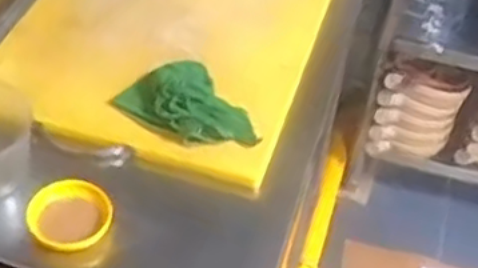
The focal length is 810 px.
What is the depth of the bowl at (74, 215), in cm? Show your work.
Edges: (24, 215), (114, 215)
Physical size ≈ 9.6 cm
Size in pixels = 114 - 24 = 90 px
Distance = focal length × physical size / size in pixels = 810 × 9.6 / 90 = 86.4 cm
